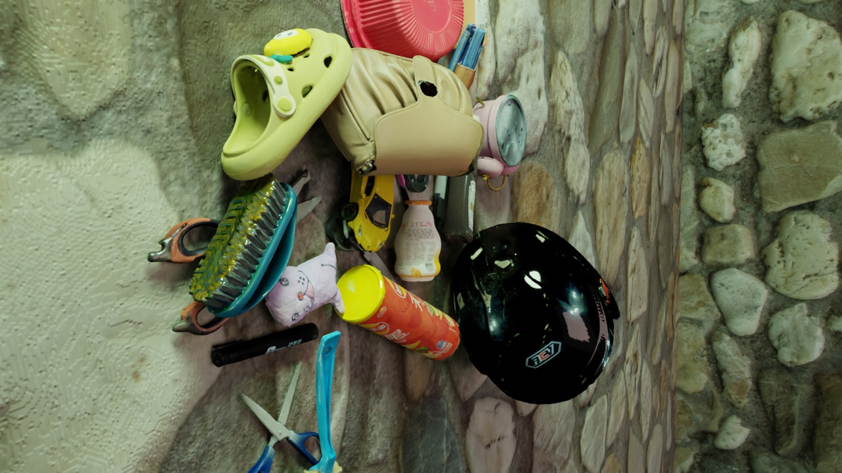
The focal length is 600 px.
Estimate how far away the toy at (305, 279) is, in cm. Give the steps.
Edges: (265, 297), (336, 279)
True size across the line of sight ~ 8.0 cm
Size in the image = sqrt((336 - 265)**2 + (297 - 279)**2) = 73 px
Distance = focal length * true size / size in the image = 600 * 8.0 / 73 = 65.8 cm
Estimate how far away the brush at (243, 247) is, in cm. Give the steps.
Edges: (285, 182), (215, 315)
True size across the line of sight ~ 14.1 cm
Size in the image = sqrt((285 - 215)**2 + (315 - 182)**2) = 150 px
Distance = focal length * true size / size in the image = 600 * 14.1 / 150 = 56.4 cm
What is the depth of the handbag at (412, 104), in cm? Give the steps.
Edges: (321, 121), (479, 122)
True size across the line of sight ~ 18.3 cm
Size in the image = sqrt((479 - 321)**2 + (122 - 121)**2) = 158 px
Distance = focal length * true size / size in the image = 600 * 18.3 / 158 = 69.5 cm
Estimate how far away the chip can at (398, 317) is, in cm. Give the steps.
Edges: (338, 279), (452, 354)
True size across the line of sight ~ 17.9 cm
Size in the image = sqrt((452 - 338)**2 + (354 - 279)**2) = 136 px
Distance = focal length * true size / size in the image = 600 * 17.9 / 136 = 79.0 cm
